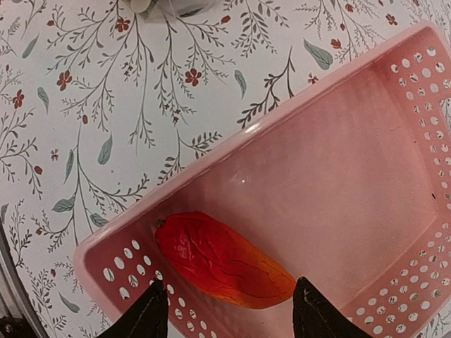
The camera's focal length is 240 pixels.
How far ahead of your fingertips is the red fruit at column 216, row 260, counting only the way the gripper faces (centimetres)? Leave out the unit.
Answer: 4.3
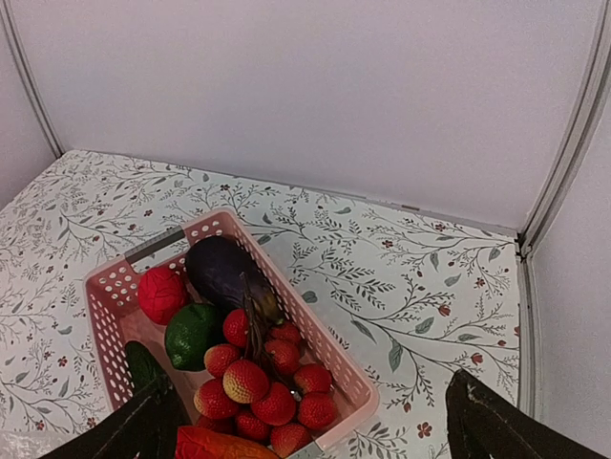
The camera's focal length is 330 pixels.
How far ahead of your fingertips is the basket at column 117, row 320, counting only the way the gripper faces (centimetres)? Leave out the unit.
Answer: 21.5
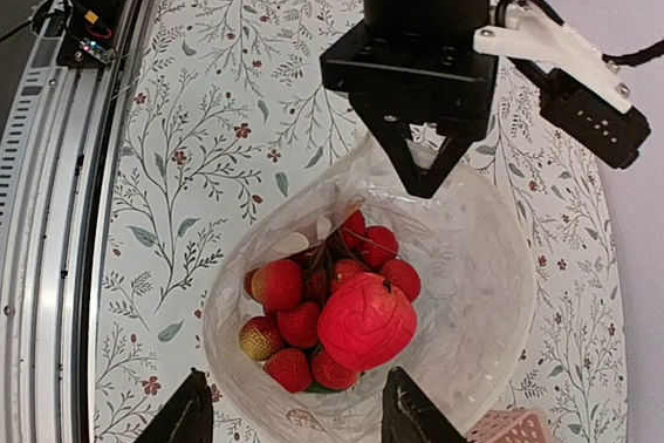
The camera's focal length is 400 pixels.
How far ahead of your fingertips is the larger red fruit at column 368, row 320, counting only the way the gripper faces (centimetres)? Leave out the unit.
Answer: 11.4
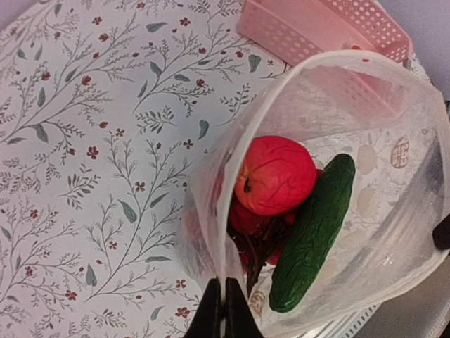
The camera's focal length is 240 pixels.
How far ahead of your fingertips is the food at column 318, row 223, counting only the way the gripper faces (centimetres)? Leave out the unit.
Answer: 6.8
